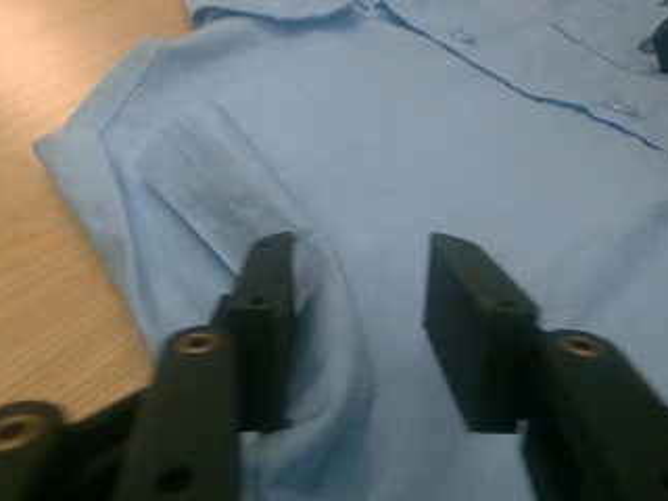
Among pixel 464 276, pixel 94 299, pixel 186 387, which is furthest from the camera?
pixel 94 299

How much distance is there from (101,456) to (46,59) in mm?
209

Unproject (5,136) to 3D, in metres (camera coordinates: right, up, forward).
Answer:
(-0.131, 0.045, 0.176)

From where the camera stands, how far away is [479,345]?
7.7cm

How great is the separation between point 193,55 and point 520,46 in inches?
5.98

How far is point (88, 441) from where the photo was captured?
62mm

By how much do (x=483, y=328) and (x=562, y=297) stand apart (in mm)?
70

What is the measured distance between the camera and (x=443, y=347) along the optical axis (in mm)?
94

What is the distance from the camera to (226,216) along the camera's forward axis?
0.462 feet

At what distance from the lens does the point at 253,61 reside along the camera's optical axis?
19.9cm

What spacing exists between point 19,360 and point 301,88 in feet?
0.46

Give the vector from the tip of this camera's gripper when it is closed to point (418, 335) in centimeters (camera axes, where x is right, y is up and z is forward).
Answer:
(1.6, -1.5, 0.6)

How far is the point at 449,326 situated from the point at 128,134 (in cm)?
14.3

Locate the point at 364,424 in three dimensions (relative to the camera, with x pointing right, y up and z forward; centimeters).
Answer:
(0.7, -3.8, 10.0)

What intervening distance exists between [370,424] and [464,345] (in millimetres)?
31

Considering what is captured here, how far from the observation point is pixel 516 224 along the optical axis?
158 millimetres

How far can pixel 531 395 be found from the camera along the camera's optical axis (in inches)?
2.83

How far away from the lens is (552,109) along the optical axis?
0.19m

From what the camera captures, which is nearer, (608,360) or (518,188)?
(608,360)

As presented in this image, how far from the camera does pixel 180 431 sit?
2.12 inches

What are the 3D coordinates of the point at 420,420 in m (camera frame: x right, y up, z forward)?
(0.019, -0.038, 0.101)

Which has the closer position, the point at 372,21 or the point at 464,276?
the point at 464,276

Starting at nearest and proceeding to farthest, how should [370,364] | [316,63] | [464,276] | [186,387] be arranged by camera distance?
[186,387], [464,276], [370,364], [316,63]

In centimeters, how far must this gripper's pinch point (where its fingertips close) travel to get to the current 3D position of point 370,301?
1.6

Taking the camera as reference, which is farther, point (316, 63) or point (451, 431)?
point (316, 63)

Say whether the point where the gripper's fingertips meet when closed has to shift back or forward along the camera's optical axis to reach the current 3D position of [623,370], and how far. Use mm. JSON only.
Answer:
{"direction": "back", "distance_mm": 48}

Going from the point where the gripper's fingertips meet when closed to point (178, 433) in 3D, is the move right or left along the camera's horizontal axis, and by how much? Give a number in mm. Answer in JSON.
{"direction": "left", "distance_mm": 25}
